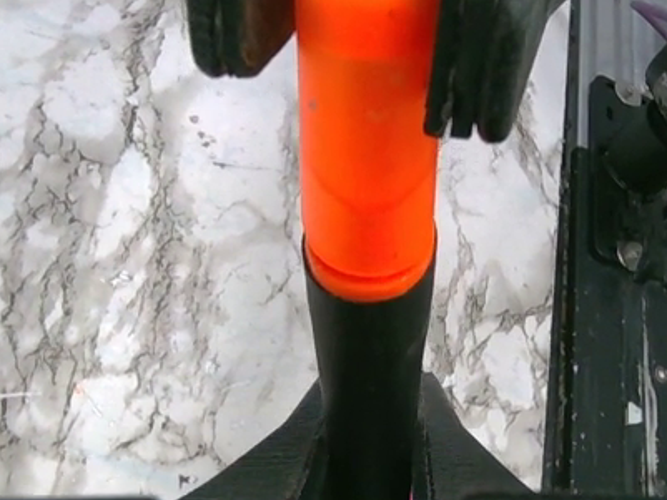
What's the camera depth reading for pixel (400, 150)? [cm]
6.3 centimetres
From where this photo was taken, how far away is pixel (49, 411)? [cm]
32.8 centimetres
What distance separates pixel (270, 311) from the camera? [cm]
38.8 centimetres
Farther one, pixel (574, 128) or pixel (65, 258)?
pixel (574, 128)
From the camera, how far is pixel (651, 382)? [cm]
44.9 centimetres
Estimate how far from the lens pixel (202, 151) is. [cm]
42.5 centimetres
